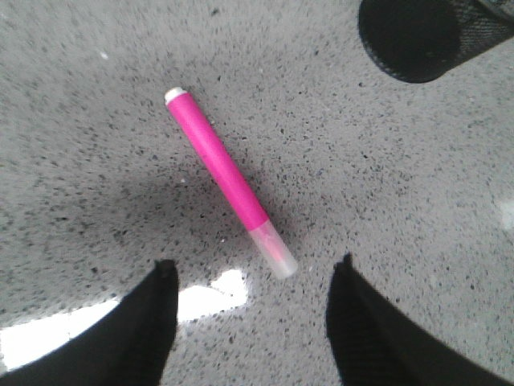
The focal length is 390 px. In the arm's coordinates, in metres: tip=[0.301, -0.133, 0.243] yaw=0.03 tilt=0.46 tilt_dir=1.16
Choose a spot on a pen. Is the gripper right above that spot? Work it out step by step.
Pen: pixel (181, 104)
Going straight down, the gripper lands at: (206, 241)
Offset right in the picture ≈ -0.019 m
Offset up in the picture ≈ 0.081 m
Picture right, in the arm's axes = (cos(yaw), sin(yaw)) = (cos(0.03), sin(0.03)) = (1.000, 0.030)
Picture up, in the arm's axes = (-sin(yaw), cos(yaw)) = (-0.030, 1.000)
Move = offset right × picture right + offset up × picture up = -0.019 × (1.000, 0.030) + 0.081 × (-0.030, 1.000) = (-0.021, 0.080) m
Target = tip + move = (0.301, -0.133) + (-0.021, 0.080) = (0.280, -0.053) m
Length of the move = √((-0.021)² + 0.080²) = 0.083 m
Lined up (within 0.02 m)? 0.083 ≥ 0.02, so no
